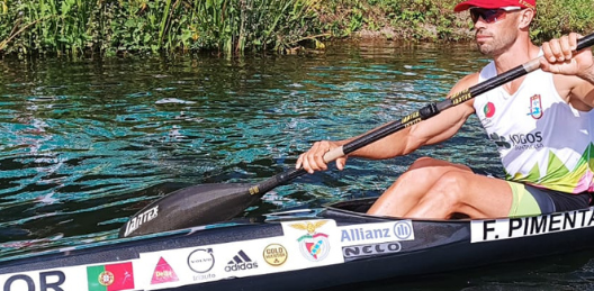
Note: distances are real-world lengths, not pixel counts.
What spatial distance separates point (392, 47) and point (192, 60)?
11.6 ft

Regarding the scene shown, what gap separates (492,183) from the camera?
493cm

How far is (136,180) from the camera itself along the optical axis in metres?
6.66

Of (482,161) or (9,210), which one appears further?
(482,161)

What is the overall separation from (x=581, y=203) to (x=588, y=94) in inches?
32.5

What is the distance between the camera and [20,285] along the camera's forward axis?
4.27m

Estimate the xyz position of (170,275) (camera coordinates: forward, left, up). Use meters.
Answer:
(4.47, 0.63, -0.65)

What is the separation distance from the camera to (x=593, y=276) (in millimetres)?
5015

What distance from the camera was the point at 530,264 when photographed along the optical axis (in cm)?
518

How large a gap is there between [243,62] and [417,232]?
7.45m

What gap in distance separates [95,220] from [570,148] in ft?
9.95

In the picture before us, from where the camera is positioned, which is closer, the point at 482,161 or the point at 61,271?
the point at 61,271

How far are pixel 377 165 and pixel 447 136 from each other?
176cm

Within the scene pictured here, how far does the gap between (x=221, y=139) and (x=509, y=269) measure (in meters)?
3.47

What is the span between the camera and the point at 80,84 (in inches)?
400

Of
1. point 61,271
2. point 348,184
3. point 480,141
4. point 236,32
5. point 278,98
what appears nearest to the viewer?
point 61,271

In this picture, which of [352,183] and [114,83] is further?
[114,83]

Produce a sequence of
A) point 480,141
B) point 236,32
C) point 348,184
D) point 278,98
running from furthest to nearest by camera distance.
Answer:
point 236,32 > point 278,98 > point 480,141 > point 348,184

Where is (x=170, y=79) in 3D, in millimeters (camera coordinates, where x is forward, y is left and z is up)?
(10621, 1504, 798)

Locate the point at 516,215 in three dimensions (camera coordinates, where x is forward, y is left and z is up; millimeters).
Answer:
(4978, -1280, -408)

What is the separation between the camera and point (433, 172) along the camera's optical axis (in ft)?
16.3

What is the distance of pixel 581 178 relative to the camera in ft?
16.7

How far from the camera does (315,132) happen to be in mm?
8204
